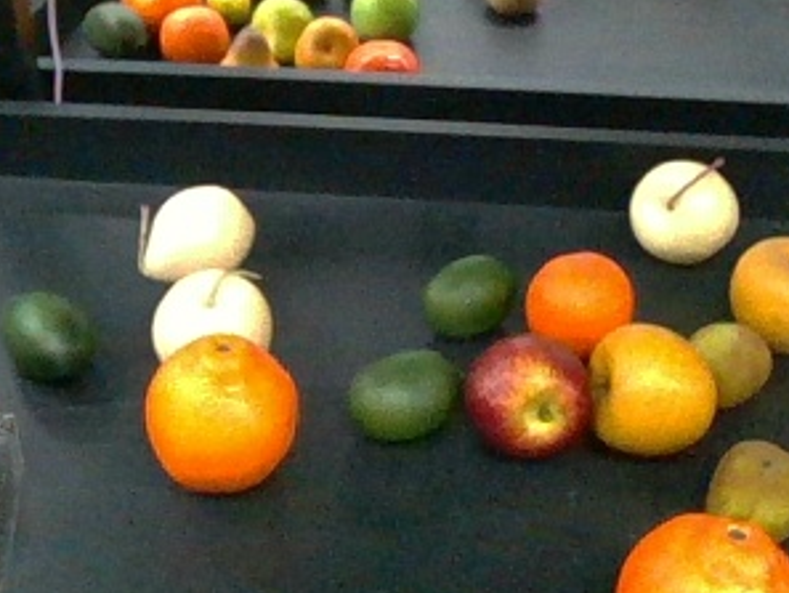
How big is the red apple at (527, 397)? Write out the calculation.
True size ≈ 7.6 cm
Endpoints: (469, 412), (585, 383)
Size in the image = sqrt((585 - 469)^2 + (412 - 383)^2) = 120 px
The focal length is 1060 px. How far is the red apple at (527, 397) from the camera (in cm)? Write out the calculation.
Depth = focal length * true size / size in the image = 1060 * 7.6 / 120 = 67.1 cm
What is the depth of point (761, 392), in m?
0.760
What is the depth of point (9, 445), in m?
0.105
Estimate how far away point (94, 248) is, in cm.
92.5
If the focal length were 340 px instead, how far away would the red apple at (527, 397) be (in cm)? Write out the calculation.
Depth = focal length * true size / size in the image = 340 * 7.6 / 120 = 21.5 cm
